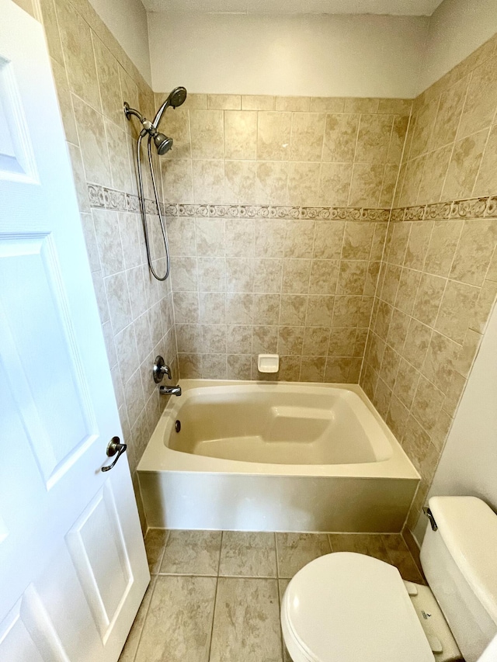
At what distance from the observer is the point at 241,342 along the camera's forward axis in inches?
76.9

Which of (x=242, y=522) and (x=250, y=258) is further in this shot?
(x=250, y=258)

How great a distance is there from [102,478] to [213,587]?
2.88 feet

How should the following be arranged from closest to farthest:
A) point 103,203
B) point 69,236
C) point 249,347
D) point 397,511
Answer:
point 69,236 < point 103,203 < point 397,511 < point 249,347

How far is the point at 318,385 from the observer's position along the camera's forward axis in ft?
6.71

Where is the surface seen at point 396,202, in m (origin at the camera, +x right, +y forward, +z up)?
(0.88, 1.61, 0.77)

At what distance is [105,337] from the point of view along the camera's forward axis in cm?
98

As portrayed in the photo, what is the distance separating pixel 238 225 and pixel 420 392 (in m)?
1.36

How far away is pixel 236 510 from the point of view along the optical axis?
1.41 meters

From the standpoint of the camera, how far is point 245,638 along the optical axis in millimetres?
1065

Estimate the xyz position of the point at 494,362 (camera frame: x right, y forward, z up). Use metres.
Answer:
(0.86, 0.94, -0.11)

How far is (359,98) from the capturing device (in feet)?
4.83

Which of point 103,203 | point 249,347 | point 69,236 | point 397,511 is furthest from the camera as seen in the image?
point 249,347

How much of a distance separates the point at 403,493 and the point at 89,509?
1405mm

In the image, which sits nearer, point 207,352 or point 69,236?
point 69,236

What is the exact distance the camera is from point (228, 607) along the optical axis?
1157 millimetres

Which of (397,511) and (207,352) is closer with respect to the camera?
(397,511)

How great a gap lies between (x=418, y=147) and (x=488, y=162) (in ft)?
1.80

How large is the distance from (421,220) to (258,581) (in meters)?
1.91

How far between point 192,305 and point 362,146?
1395 millimetres

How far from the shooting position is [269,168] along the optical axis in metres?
1.58

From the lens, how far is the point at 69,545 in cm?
70

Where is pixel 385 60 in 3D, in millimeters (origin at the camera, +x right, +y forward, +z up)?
(719, 1414, 1417)
